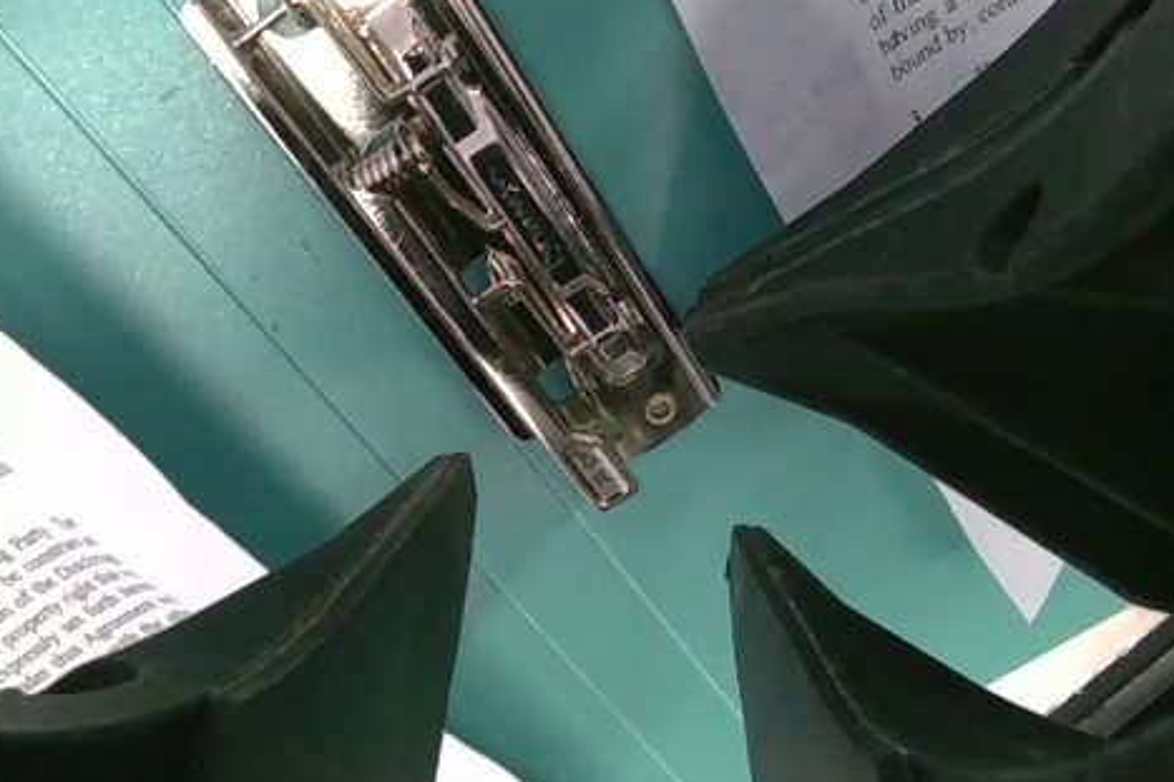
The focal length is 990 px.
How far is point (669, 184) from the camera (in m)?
0.158
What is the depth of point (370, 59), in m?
0.138
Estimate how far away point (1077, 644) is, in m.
0.231
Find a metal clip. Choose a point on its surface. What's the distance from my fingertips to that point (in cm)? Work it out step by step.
Where the fingertips would meet: at (590, 548), depth ≈ 14.9 cm
Metal clip: at (343, 23), depth ≈ 13.6 cm
Forward = object depth - fingertip depth = 13.6 - 14.9 = -1.3 cm
Right of the fingertips ≈ -3.4 cm
Down from the fingertips ≈ -7.4 cm
Straight-line distance = √(forward² + right² + down²) = √((-1.3)² + (-3.4)² + (-7.4)²) = 8.2 cm
